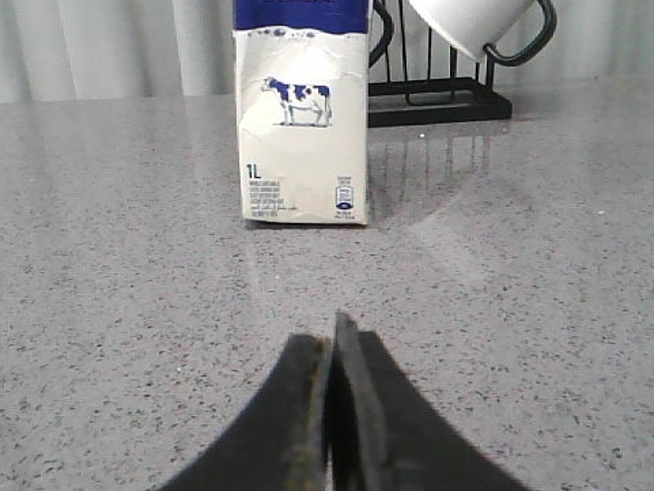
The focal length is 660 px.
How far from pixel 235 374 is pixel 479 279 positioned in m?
0.132

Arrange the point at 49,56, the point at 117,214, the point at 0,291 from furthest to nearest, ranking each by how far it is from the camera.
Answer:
1. the point at 49,56
2. the point at 117,214
3. the point at 0,291

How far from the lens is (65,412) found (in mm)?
250

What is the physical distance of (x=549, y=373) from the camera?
0.844 feet

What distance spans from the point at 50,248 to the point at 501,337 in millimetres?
257

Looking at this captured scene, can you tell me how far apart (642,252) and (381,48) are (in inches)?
12.16

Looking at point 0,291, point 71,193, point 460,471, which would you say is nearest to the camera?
point 460,471

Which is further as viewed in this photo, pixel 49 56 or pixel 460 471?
pixel 49 56

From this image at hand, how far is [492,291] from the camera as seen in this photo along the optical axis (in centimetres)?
31.7

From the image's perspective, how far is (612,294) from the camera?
309 millimetres

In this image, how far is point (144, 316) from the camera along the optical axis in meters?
0.311

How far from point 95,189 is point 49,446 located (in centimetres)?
27.5

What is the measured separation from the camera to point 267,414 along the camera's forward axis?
0.088 m

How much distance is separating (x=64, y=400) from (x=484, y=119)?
1.491 ft

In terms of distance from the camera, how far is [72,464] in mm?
226

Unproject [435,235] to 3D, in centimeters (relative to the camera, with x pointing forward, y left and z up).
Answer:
(37.8, -6.2, 0.5)

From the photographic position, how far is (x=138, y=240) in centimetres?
39.0

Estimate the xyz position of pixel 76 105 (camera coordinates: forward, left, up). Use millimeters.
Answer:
(733, 275, 154)

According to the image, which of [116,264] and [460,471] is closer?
[460,471]

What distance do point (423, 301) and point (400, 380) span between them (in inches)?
8.48

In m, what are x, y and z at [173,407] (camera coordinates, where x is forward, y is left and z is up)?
(0.250, 0.057, -0.060)

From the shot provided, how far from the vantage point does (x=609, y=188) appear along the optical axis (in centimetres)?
43.2

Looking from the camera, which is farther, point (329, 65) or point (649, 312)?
point (329, 65)
